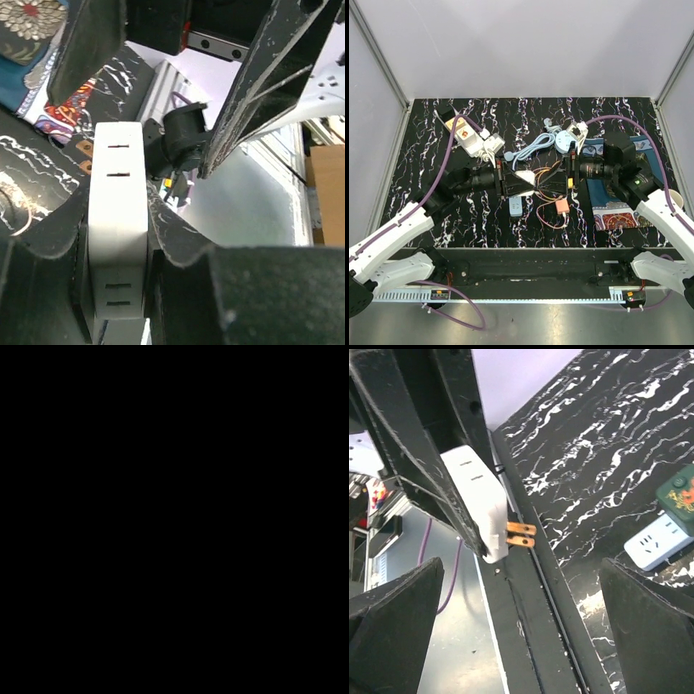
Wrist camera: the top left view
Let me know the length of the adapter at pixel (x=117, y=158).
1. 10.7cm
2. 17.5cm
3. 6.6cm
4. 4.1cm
3. 6.6cm
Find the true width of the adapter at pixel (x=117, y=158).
1.6cm
